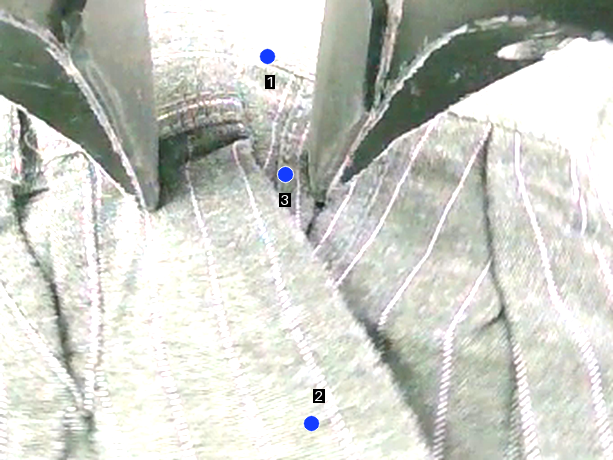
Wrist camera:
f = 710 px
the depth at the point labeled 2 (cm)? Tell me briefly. The point labeled 2 sits about 12.0 cm away.
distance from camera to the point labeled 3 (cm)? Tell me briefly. The point labeled 3 sits about 14.8 cm away.
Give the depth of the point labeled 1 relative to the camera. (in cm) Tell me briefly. Roughly 15.8 cm.
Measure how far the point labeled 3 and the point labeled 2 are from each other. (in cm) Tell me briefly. About 5.3 cm, straight-line.
